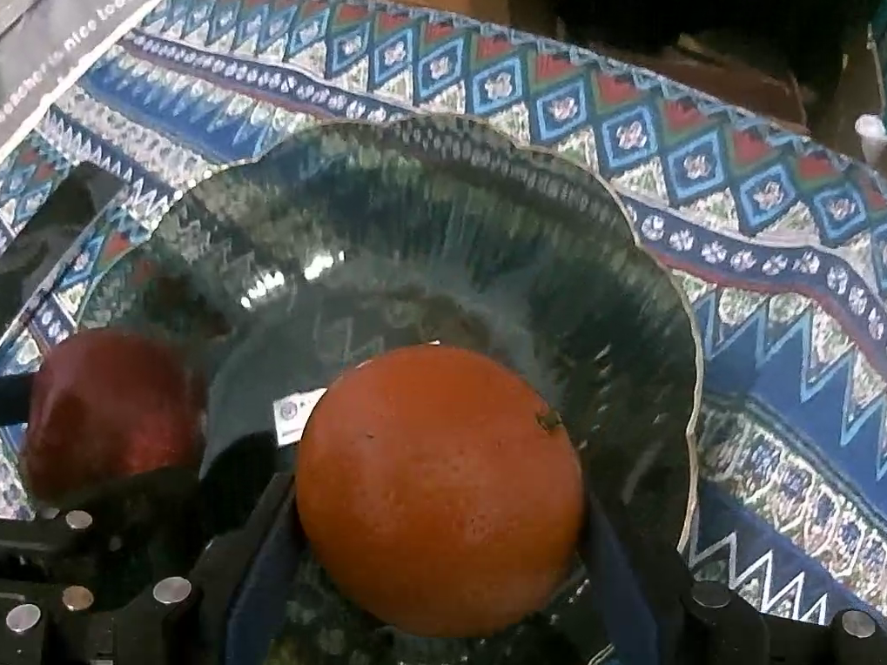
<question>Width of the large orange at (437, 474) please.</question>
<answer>2.3 inches</answer>
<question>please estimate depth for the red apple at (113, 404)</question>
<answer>5.5 inches</answer>
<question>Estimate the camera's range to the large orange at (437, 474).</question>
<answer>3.8 inches</answer>
